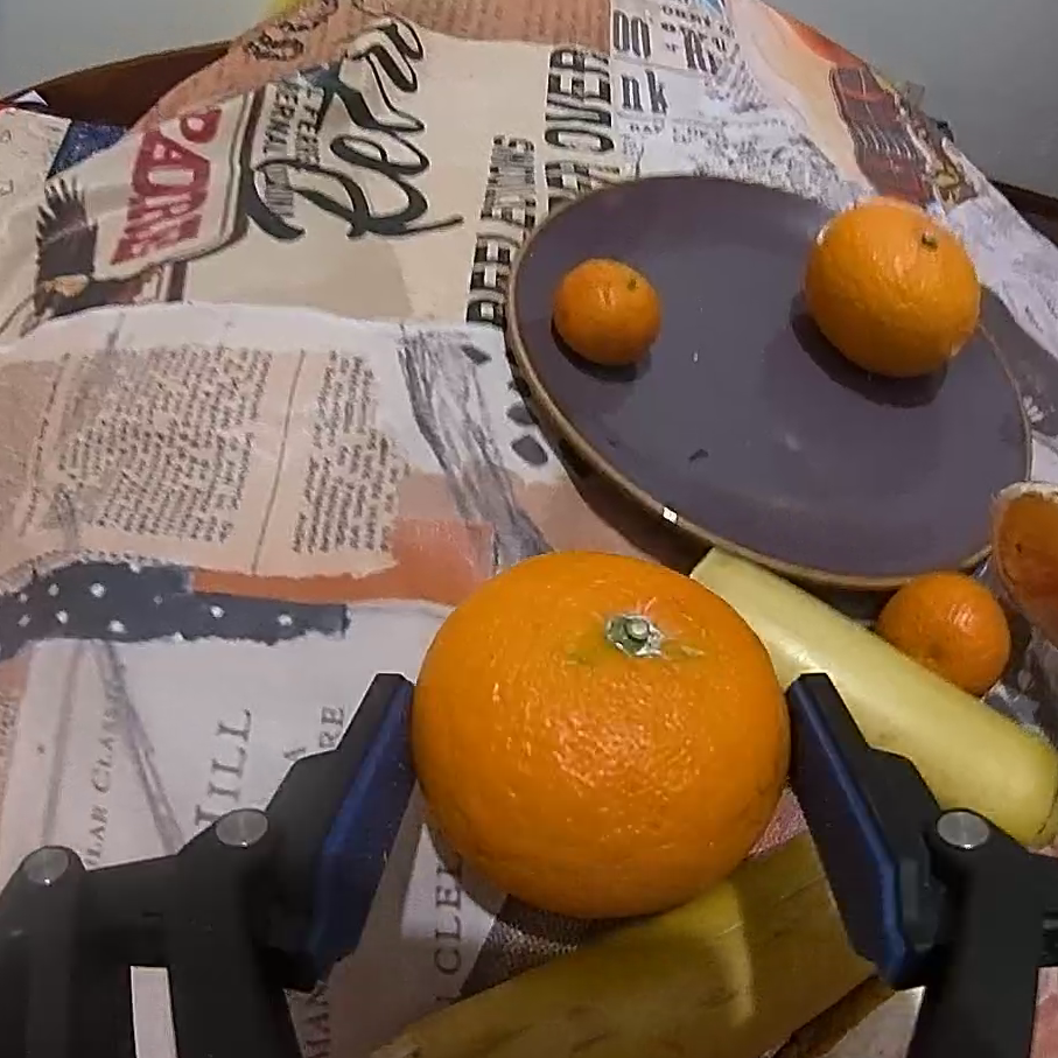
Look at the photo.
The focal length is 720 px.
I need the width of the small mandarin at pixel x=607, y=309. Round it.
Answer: That'd be about 3 centimeters.
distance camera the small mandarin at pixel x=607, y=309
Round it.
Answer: The camera is 21 centimeters from the small mandarin at pixel x=607, y=309.
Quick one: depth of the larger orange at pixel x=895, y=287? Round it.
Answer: It's about 22 centimeters away.
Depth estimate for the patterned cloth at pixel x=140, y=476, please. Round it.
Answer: Close to 17 centimeters.
